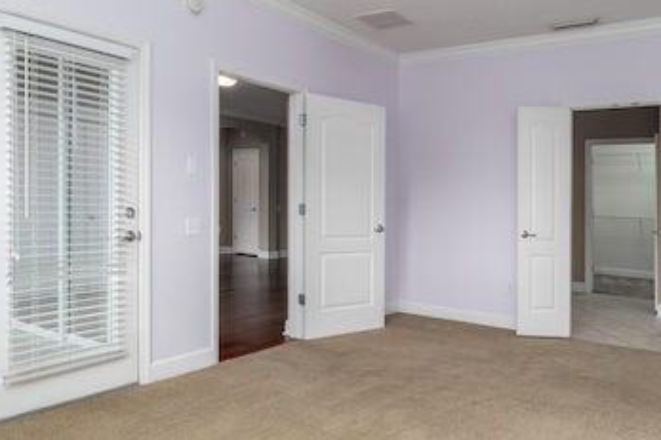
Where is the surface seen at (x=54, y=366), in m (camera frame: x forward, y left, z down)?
(3.23, 1.53, 0.82)

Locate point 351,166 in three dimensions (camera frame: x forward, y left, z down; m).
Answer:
(5.24, -0.22, -0.49)

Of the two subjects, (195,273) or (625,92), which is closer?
(195,273)

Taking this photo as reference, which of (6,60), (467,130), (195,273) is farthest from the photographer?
(467,130)

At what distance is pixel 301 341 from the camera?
4828mm

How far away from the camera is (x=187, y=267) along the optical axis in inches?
157

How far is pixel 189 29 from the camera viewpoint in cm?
399

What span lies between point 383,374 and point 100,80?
2.62 meters

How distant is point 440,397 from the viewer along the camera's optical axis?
342cm

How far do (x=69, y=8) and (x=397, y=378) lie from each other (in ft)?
9.95

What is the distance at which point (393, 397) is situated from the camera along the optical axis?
3423mm

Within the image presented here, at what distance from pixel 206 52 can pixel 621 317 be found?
16.6ft

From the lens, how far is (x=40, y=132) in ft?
10.4

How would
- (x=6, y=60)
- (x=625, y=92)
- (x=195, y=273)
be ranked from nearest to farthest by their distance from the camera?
(x=6, y=60)
(x=195, y=273)
(x=625, y=92)

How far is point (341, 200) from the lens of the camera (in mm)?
5163

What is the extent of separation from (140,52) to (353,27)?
7.41 ft

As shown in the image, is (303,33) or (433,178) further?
(433,178)

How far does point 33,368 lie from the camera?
3.14 metres

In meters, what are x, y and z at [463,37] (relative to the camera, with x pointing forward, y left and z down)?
(5.40, -1.31, -1.77)

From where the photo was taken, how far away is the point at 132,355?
12.0 feet

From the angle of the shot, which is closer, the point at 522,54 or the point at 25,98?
the point at 25,98

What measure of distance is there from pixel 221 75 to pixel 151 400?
2.35 meters

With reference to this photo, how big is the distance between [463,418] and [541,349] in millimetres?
1843
